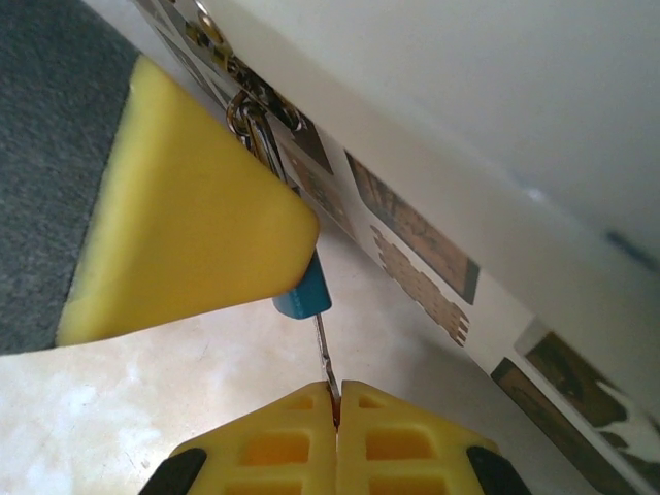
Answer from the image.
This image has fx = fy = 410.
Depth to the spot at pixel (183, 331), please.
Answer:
13.9 centimeters
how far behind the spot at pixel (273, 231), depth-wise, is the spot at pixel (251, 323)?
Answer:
6.4 centimeters
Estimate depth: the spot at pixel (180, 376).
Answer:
13.4 centimeters
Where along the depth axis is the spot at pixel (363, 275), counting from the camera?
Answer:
12.9 centimeters
